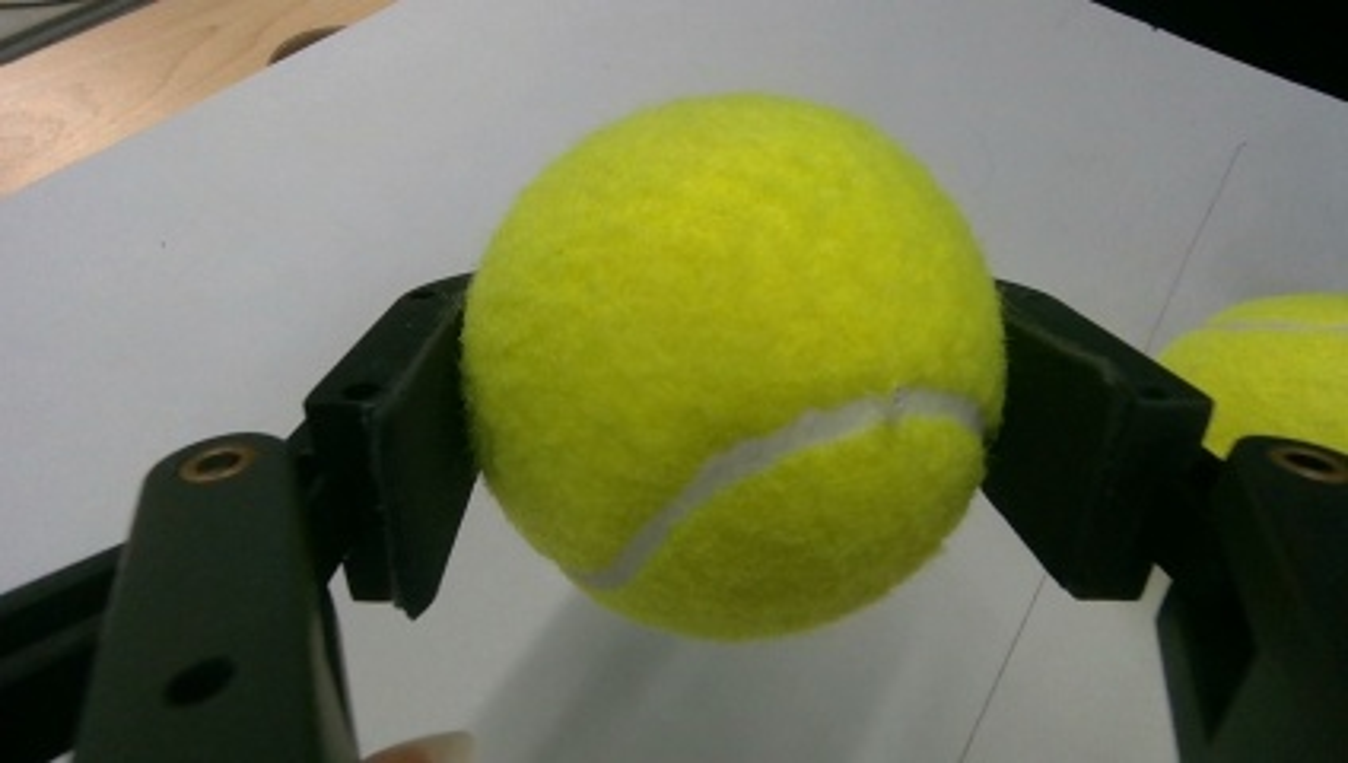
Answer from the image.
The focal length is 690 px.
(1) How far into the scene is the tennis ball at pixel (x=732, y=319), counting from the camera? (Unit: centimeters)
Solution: Roughly 6.7 cm from the viewpoint.
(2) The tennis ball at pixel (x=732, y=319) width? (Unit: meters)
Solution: I'd say 0.064 m.
